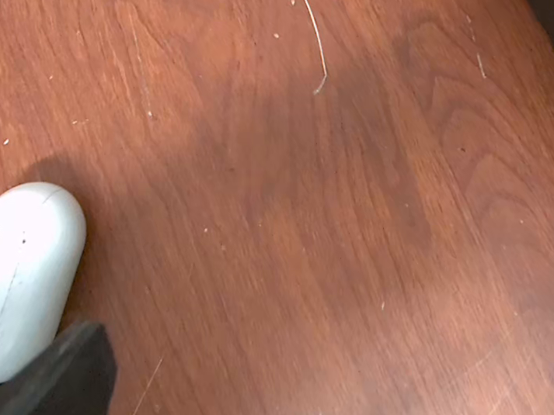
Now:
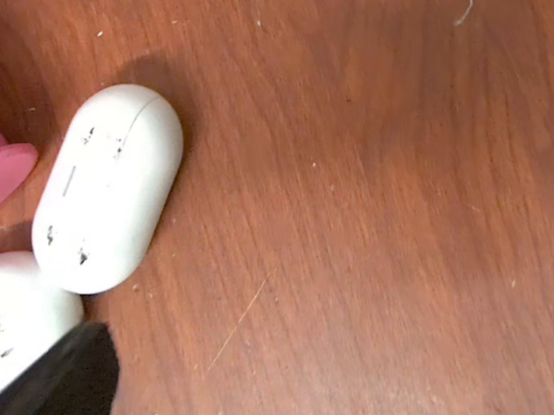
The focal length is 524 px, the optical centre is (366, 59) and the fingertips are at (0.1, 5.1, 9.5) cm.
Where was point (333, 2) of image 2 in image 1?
[213, 88]
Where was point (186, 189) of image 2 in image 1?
[91, 270]
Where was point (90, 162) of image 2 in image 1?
out of view
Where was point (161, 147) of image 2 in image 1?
[65, 234]
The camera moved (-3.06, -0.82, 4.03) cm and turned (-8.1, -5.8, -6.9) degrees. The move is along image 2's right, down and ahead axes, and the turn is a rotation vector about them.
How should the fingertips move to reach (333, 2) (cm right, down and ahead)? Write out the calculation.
Same point in image 1: (213, 88)
Lens distortion: small
With the camera's turn undone = (213, 88) rotated by (8.1, 5.8, 6.9) degrees = (271, -1)
Shift in x = 271 - 333 = -62 px
Pixels from centre = 271 - 366 = -95 px
Depth = (focal length * move right - pixels from centre * move ahead) / shift = (524 * (-3.06) - (-95) * 4.03) / (-62) = (-1603.44 - (-382.85)) / (-62) = -1220.59 / (-62) = 19.7 cm
Right of the camera = (x - centre x) * depth / focal length = (333 - 366) * 19.7 / 524 = -1.2 cm
Down from the camera = (y - centre y) * depth / focal length = (2 - 59) * 19.7 / 524 = -2.1 cm
From the fingertips = (right, down, depth) - fingertips = (-1.2, -2.1, 19.7) - (0.1, 5.1, 9.5) = (-1.3, -7.2, 10.2) cm
Between the fingers? no
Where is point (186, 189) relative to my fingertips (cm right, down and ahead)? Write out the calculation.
Same point in image 1: (91, 270)
Lens distortion: small
With the camera's turn undone = (91, 270) rotated by (8.1, 5.8, 6.9) degrees = (148, 153)
Shift in x = 148 - 186 = -38 px
Pixels from centre = 148 - 366 = -218 px
Depth = (focal length * move right - pixels from centre * move ahead) / shift = (524 * (-3.06) - (-218) * 4.03) / (-38) = (-1603.44 - (-878.54)) / (-38) = -724.9 / (-38) = 19.1 cm
Right of the camera ~ -6.5 cm
Down from the camera ~ 4.4 cm
From the fingertips = (right, down, depth) - fingertips = (-6.5, 4.4, 19.1) - (0.1, 5.1, 9.5) = (-6.6, -0.7, 9.6) cm
Between the fingers? no
